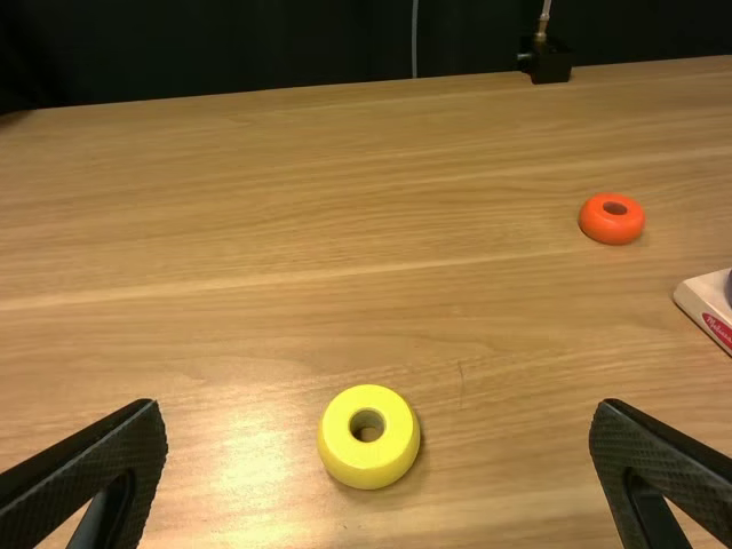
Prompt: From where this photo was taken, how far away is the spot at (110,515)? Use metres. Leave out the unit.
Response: 0.066

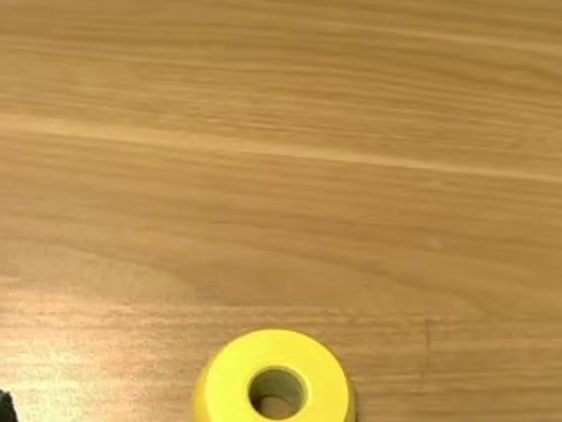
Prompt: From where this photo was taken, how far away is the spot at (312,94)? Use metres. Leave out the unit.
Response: 0.337

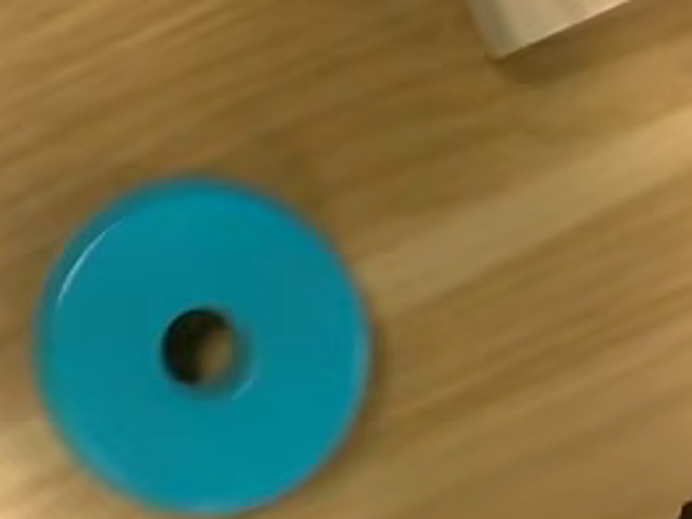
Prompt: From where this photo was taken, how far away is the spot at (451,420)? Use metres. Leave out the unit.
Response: 0.219

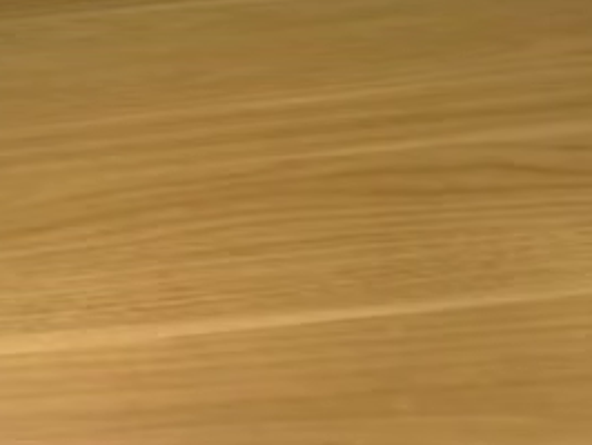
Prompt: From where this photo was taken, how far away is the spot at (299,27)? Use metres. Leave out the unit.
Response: 0.509

